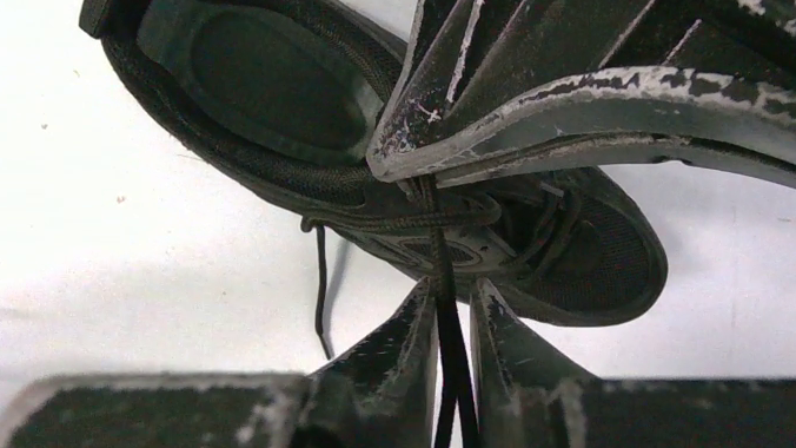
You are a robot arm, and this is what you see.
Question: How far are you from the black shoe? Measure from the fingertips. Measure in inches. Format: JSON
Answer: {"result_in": 4.6}

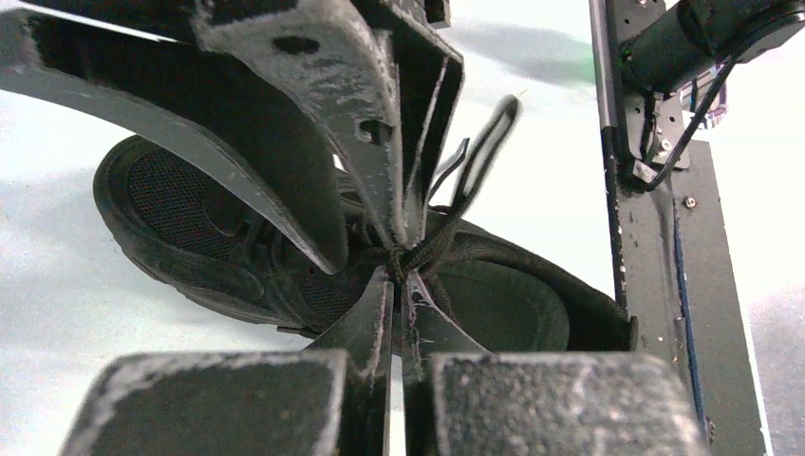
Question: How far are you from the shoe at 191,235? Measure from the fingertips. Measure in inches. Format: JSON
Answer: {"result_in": 4.2}

